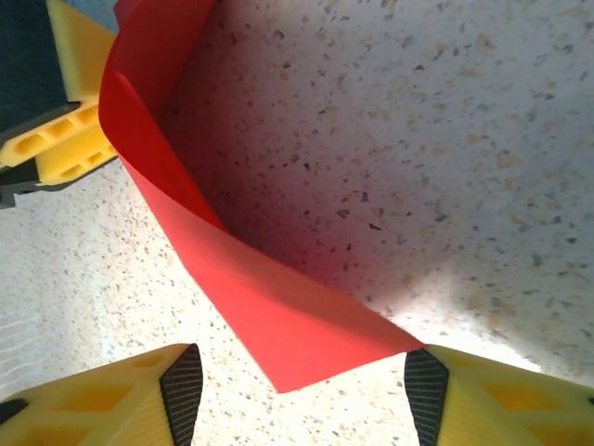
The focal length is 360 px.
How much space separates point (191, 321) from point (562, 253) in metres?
0.161

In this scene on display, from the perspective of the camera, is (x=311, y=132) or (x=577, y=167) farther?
(x=311, y=132)

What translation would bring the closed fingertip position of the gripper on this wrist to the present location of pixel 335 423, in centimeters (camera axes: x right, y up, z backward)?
(1.3, -4.3, -5.1)

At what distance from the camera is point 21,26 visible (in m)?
0.113

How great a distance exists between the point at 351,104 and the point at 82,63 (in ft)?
0.294

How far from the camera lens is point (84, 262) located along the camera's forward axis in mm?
246

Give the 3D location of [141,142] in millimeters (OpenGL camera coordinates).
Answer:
(-51, 27, -117)

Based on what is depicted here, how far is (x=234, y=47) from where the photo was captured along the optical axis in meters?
0.137

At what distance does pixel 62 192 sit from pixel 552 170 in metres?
0.275

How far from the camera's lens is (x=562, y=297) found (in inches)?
3.61

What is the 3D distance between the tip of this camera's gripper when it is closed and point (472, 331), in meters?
0.052

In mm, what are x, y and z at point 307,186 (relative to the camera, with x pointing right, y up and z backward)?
(3, 14, -130)

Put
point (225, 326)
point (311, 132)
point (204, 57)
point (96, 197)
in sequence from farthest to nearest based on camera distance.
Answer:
1. point (96, 197)
2. point (225, 326)
3. point (204, 57)
4. point (311, 132)

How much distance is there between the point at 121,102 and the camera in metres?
0.118

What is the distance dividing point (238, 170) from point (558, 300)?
0.375 ft

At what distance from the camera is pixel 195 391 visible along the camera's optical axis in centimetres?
9.0

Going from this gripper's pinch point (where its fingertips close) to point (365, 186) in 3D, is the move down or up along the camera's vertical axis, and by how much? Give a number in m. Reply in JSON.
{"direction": "up", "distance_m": 0.048}

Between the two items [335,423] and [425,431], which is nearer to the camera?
[425,431]

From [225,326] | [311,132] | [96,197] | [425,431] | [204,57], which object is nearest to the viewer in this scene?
[425,431]

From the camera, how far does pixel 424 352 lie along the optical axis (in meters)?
0.082

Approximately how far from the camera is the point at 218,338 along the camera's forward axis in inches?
6.95

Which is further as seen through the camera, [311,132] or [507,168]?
[311,132]

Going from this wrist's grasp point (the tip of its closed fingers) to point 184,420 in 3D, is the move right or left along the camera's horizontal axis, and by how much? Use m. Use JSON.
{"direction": "left", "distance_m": 0.027}

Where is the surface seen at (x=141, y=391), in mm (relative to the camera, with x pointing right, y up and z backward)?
(-28, -30, -65)

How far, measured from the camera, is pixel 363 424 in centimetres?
13.6

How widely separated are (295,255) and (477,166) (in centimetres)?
7.0

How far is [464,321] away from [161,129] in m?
0.150
